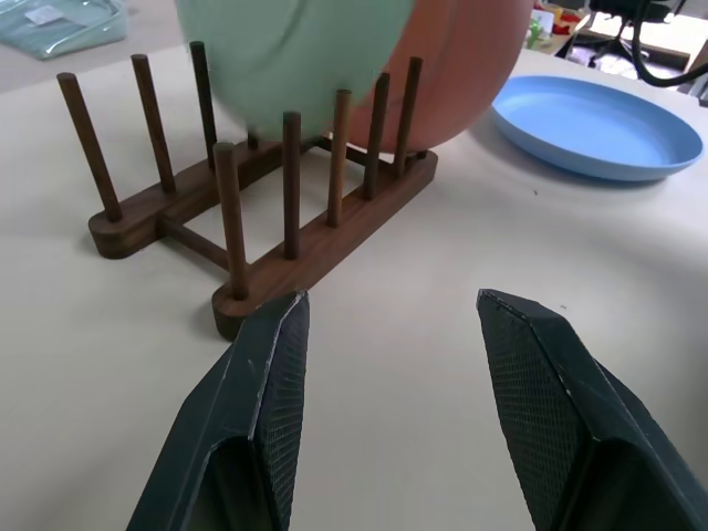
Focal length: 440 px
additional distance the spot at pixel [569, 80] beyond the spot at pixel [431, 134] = 6.9 inches
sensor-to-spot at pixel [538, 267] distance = 10.2 inches
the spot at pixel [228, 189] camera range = 6.7 inches
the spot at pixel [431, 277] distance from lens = 9.7 inches
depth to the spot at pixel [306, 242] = 9.0 inches
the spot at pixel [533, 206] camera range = 12.1 inches
